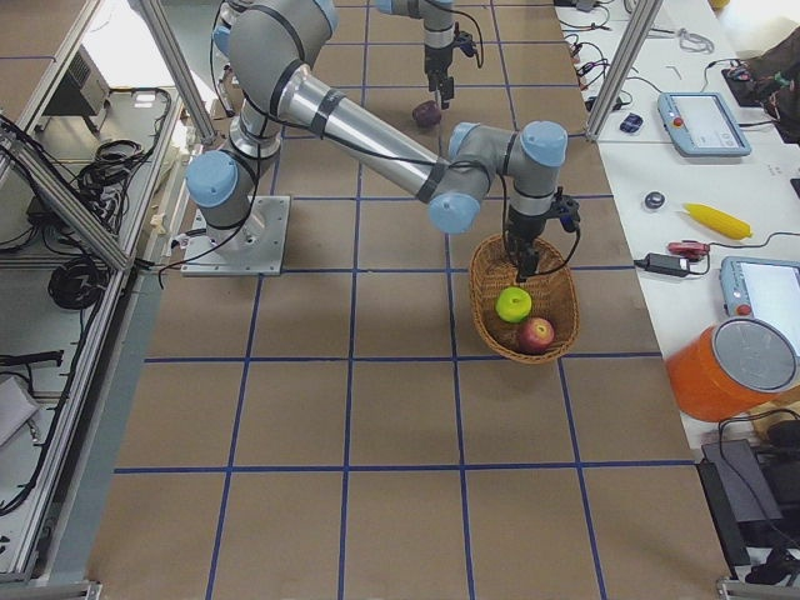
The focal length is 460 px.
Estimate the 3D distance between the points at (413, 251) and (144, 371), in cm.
70.1
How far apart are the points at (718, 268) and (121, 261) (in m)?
2.172
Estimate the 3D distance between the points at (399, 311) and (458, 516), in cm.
46.6
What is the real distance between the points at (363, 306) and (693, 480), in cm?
78.8
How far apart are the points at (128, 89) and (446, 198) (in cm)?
257.2
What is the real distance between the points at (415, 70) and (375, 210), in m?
0.624
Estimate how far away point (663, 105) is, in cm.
155.6
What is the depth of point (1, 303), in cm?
187.8
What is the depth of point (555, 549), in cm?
87.2
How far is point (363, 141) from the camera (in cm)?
71.6
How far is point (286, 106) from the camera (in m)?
0.710
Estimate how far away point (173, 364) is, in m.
1.059
